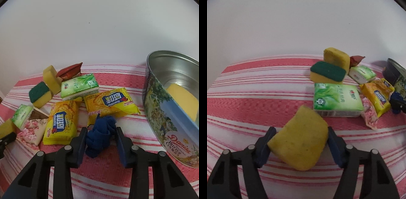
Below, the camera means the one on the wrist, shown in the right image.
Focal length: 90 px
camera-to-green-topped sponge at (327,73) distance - 16.8 cm.
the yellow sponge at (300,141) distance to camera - 8.4 cm.
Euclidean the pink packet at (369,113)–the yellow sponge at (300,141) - 10.3 cm.
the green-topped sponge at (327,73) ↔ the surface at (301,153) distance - 14.2 cm.
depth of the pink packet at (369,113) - 11.1 cm.
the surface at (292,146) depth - 7.9 cm.
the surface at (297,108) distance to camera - 14.4 cm.
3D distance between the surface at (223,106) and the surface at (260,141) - 14.3 cm.
